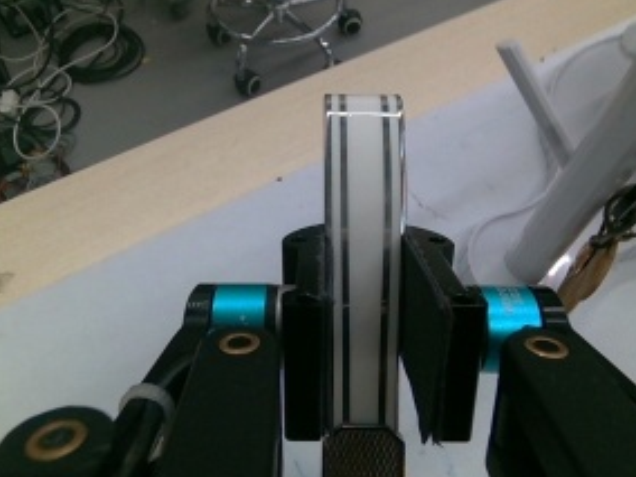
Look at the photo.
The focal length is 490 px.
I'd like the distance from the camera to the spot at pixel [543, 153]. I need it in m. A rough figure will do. 0.28 m
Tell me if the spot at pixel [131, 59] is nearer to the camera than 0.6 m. no
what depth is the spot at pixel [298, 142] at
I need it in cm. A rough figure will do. 31 cm
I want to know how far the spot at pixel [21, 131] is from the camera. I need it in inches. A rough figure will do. 44 in
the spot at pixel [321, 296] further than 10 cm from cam no
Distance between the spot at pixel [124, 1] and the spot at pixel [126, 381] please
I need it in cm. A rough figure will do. 148 cm
